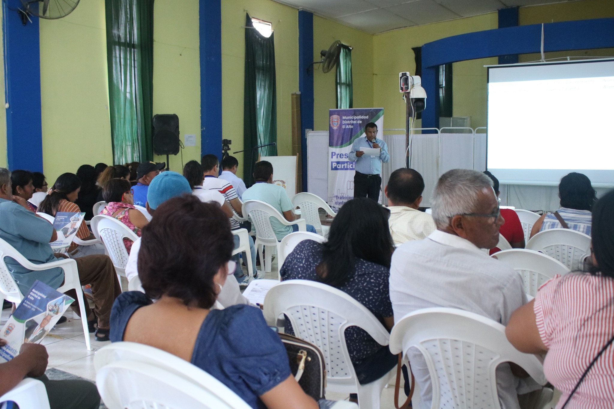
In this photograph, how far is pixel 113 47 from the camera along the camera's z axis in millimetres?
6258

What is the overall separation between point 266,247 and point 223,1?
511 centimetres

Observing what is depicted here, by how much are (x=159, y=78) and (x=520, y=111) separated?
17.0ft

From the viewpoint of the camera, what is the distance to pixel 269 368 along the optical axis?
96cm

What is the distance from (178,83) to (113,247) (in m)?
4.64

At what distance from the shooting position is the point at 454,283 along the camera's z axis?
1.37 m

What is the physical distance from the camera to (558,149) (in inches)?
240

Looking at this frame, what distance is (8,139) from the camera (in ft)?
17.2

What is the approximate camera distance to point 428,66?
793 centimetres

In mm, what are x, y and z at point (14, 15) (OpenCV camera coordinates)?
(-3202, -2073, 5113)

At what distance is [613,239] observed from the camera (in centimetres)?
94

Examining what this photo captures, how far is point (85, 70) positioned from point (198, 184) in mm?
3407

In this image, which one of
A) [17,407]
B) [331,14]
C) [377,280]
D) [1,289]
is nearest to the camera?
[17,407]

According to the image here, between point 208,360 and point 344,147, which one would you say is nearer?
point 208,360

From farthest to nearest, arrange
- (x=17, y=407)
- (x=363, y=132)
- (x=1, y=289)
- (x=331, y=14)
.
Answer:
(x=331, y=14)
(x=363, y=132)
(x=1, y=289)
(x=17, y=407)

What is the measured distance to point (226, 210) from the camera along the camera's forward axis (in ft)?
12.3

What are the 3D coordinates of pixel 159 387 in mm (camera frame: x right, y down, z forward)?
(-273, 340, 867)

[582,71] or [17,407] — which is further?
[582,71]

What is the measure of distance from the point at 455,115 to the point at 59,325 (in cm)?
938

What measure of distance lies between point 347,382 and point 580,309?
95 cm

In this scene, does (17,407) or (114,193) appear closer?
(17,407)

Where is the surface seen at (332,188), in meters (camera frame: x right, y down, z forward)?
(0.44, -0.28, 8.16)

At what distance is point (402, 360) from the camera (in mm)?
1640
